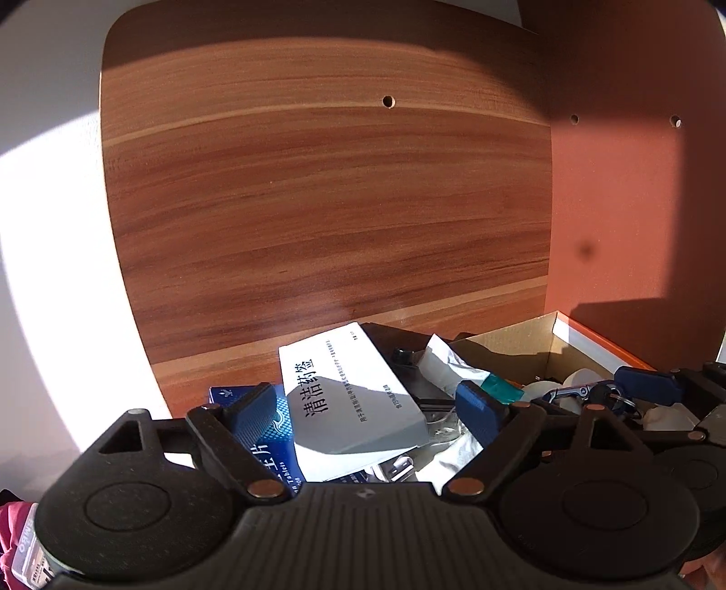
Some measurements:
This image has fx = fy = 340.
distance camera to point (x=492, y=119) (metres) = 0.205
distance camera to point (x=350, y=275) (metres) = 0.208
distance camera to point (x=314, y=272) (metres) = 0.199
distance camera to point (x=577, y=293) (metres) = 0.245
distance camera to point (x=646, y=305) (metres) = 0.184
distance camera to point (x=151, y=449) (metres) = 0.067
